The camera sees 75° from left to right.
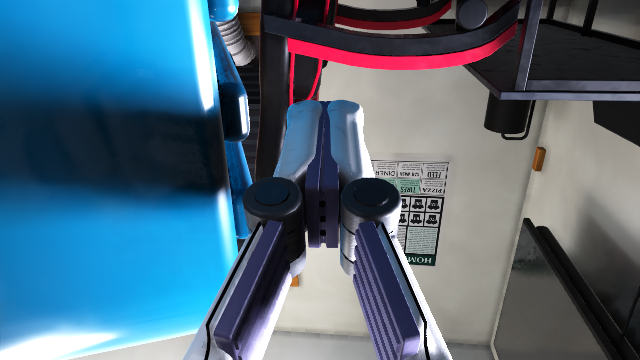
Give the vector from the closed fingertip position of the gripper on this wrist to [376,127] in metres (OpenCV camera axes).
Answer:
(0.275, -0.249, 1.905)

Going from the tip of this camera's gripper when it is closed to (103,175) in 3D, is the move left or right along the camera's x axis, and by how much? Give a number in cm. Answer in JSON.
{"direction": "left", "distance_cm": 6.1}

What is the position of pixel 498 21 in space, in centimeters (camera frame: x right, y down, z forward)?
(32.0, -28.4, 74.6)

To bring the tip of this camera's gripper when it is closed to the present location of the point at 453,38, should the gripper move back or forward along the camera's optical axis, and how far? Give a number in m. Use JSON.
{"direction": "forward", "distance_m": 0.629}

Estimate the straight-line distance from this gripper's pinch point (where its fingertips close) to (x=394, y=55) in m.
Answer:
0.70

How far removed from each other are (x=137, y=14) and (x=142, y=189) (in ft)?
0.15

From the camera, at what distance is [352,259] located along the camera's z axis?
0.355ft

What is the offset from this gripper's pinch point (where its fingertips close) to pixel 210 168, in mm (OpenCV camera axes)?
(-34, 5, -14)

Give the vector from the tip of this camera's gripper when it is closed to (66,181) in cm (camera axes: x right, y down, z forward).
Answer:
(-7.0, 0.9, -2.4)

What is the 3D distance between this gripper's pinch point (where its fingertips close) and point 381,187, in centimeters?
3.8

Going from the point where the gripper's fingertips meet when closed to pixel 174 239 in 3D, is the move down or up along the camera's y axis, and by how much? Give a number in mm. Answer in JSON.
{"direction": "down", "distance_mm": 27}

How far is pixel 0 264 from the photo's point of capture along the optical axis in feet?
0.39

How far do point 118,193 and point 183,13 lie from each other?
2.07 inches

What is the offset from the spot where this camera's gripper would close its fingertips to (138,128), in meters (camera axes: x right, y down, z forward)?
(-0.050, -0.005, -0.025)

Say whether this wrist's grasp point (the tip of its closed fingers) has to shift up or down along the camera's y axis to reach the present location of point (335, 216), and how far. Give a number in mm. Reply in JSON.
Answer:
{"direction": "down", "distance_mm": 18}

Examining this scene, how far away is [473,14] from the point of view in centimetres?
74.4

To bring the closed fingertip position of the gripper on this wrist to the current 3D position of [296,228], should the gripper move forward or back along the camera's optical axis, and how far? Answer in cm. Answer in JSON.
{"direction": "back", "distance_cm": 3.2}

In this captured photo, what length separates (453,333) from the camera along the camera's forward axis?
2.60m

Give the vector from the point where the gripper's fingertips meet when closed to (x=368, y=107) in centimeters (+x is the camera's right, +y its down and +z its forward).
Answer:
(23.1, -33.9, 186.4)

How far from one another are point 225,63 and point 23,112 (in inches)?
3.21
